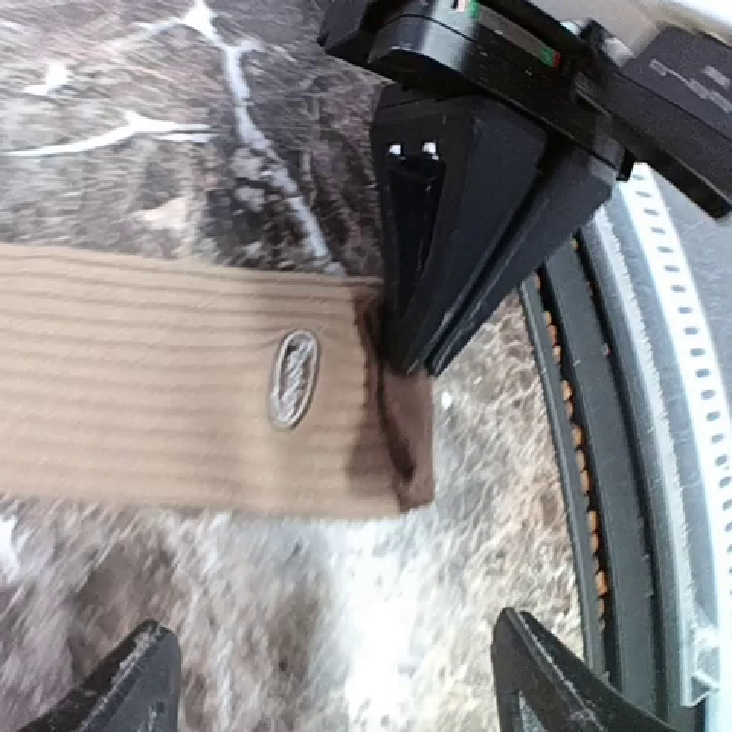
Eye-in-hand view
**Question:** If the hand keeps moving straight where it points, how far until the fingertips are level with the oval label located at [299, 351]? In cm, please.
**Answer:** 8.3 cm

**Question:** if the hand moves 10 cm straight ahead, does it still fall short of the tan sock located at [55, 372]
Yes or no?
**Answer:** no

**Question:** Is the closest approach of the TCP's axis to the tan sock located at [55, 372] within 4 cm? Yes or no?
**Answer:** no

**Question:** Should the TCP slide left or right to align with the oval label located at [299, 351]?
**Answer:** left

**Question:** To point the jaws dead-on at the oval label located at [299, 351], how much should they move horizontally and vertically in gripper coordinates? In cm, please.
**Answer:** 1.1 cm to the left, 2.8 cm up

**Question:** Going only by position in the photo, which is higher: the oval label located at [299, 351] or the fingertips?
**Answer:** the oval label located at [299, 351]

